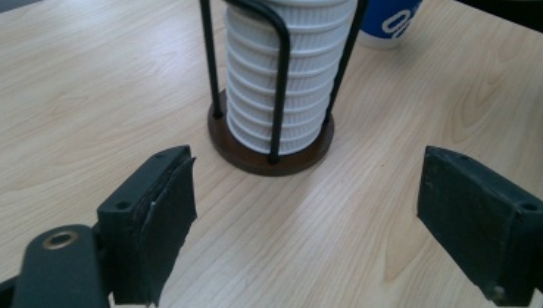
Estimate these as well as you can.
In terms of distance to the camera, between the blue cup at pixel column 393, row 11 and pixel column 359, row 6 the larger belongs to the blue cup at pixel column 393, row 11.
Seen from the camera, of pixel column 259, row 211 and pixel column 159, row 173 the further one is pixel column 259, row 211.
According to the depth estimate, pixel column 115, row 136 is 10.2in from the camera.
